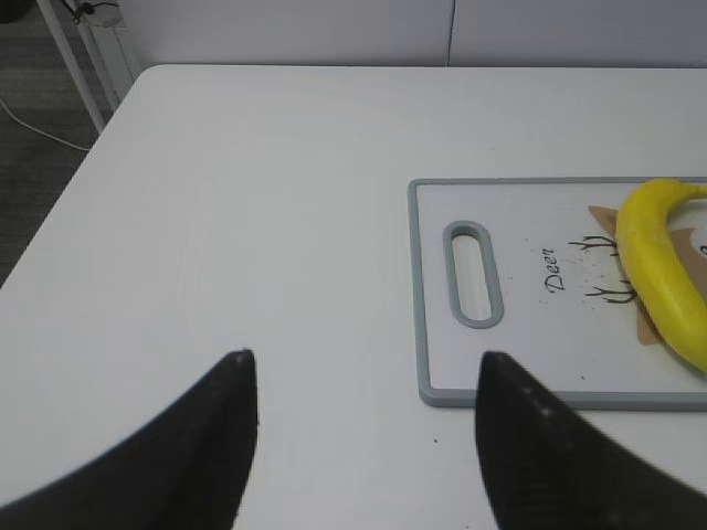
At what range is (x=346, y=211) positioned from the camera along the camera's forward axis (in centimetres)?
49.4

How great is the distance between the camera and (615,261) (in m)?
0.44

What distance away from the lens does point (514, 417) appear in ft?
0.31

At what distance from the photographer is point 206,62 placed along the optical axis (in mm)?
678

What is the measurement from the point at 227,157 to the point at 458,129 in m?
0.24

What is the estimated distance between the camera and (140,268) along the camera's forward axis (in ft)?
1.49

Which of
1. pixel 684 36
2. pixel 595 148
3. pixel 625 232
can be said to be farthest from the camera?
pixel 684 36

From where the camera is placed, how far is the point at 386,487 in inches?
13.00

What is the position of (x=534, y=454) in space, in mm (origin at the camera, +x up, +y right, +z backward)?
(-33, 28, -87)

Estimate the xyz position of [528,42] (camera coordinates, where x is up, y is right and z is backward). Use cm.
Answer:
(24.2, 20.2, -63.9)

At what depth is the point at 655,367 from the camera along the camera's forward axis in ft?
1.23

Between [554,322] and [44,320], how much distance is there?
38.6 centimetres

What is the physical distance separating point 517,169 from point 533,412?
46.4cm

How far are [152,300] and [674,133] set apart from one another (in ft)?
1.72

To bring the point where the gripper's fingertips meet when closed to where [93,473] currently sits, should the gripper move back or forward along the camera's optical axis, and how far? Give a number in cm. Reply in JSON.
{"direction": "back", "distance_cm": 4.7}

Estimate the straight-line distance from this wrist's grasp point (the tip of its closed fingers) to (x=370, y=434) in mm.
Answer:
248

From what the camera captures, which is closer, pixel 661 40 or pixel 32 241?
pixel 32 241

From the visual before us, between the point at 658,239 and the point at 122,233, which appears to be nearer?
the point at 658,239

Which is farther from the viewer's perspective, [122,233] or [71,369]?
[122,233]

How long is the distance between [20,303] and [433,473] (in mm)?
342

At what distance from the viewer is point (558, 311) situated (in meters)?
0.41

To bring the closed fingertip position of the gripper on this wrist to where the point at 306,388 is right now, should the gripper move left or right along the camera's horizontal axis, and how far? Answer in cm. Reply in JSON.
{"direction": "left", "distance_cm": 3.6}

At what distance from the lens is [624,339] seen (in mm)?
388

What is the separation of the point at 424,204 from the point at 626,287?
0.18 metres

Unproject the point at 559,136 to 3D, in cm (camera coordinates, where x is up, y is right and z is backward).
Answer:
(11.5, 20.8, -55.8)

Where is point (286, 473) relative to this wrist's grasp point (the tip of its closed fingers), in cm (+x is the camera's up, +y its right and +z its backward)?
(-10.6, -4.5, -21.7)

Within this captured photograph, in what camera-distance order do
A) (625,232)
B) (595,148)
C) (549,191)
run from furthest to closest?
(595,148) → (549,191) → (625,232)
